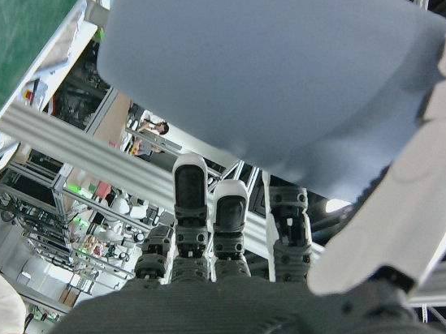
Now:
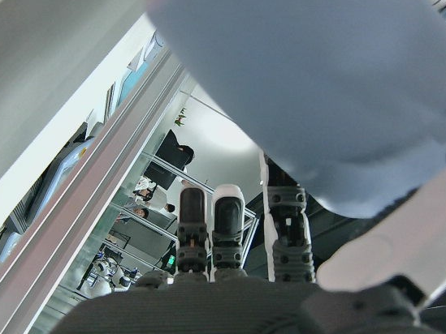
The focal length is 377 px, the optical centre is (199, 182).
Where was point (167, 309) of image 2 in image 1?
on the gripper
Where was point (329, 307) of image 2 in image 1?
on the gripper
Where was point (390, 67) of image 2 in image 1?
out of view
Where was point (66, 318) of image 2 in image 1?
on the gripper
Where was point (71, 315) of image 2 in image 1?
on the gripper
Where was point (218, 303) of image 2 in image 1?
on the gripper
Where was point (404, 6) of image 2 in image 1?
out of view
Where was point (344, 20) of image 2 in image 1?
out of view
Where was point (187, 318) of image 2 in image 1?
on the gripper
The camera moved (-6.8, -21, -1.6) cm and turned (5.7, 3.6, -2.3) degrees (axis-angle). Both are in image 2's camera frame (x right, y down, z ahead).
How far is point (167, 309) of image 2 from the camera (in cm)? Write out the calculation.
In image 1: it moves with the camera, so can't triangulate
Depth: about 7.9 cm
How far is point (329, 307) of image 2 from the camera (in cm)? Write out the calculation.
In image 1: it moves with the camera, so can't triangulate
Depth: about 7.1 cm
